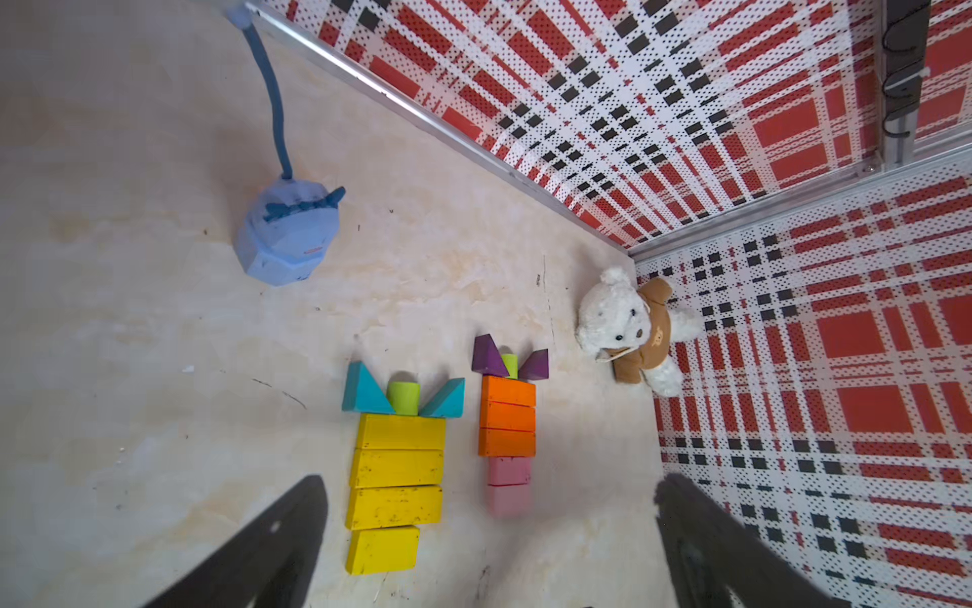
[request] If this photo were rotated 180 degrees, which would then sit nearer the bottom edge, the teal triangle at x=366, y=400 or the small yellow block at x=382, y=549?
1. the teal triangle
2. the small yellow block
[reply] 1. the teal triangle
[request] With pixel rows counted downward from the top edge, which has the larger row number, the small yellow block at x=382, y=549 or the teal triangle at x=366, y=400?
1. the teal triangle
2. the small yellow block
[reply] 2. the small yellow block
